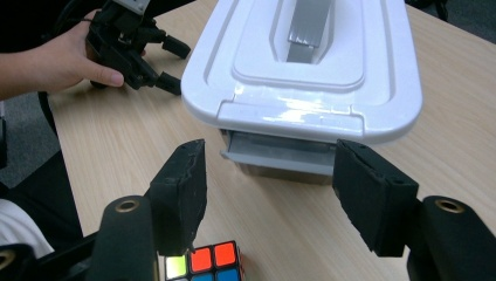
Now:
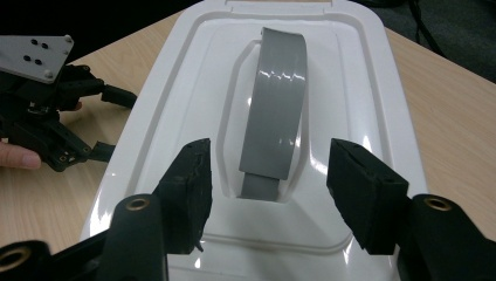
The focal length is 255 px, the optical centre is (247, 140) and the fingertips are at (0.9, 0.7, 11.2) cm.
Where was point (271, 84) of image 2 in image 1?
out of view
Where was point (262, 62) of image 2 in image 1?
out of view
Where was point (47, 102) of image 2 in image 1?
[130, 36]
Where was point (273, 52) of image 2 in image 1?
out of view
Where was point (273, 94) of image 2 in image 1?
out of view
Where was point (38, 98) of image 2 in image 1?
[126, 31]
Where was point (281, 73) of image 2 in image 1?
out of view
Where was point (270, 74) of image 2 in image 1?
out of view
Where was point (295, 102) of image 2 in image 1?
[325, 3]
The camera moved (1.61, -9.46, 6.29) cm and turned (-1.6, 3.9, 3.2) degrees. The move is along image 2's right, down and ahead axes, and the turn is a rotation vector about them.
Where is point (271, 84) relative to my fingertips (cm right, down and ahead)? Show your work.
Same point in image 1: out of view, so can't triangulate
Estimated depth ≈ 12.8 cm
Right of the camera = (x - centre x) * depth / focal length = (271 - 247) * 12.8 / 255 = 1.2 cm
Down from the camera = (y - centre y) * depth / focal length = (84 - 140) * 12.8 / 255 = -2.8 cm
From the fingertips = (right, down, depth) - fingertips = (1.2, -2.8, 12.8) - (0.9, 0.7, 11.2) = (0.3, -3.5, 1.6) cm
Would closing now pinch that exact spot? no
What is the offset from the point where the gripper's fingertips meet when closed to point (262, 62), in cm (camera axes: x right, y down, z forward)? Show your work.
Same point in image 1: out of view, so can't triangulate
Estimated depth ≈ 13.2 cm
Right of the camera = (x - centre x) * depth / focal length = (262 - 247) * 13.2 / 255 = 0.8 cm
Down from the camera = (y - centre y) * depth / focal length = (62 - 140) * 13.2 / 255 = -4.0 cm
From the fingertips = (right, down, depth) - fingertips = (0.8, -4.0, 13.2) - (0.9, 0.7, 11.2) = (-0.1, -4.7, 2.0) cm
Would closing now pinch that exact spot? no
